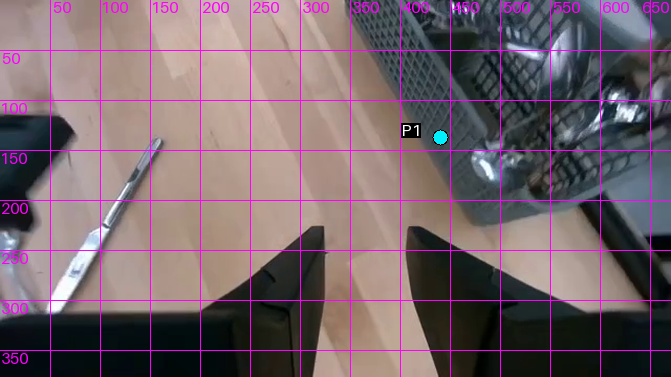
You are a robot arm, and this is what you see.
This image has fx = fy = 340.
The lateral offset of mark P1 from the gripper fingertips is 3.5 inches right.
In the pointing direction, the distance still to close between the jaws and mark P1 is 8.6 inches.
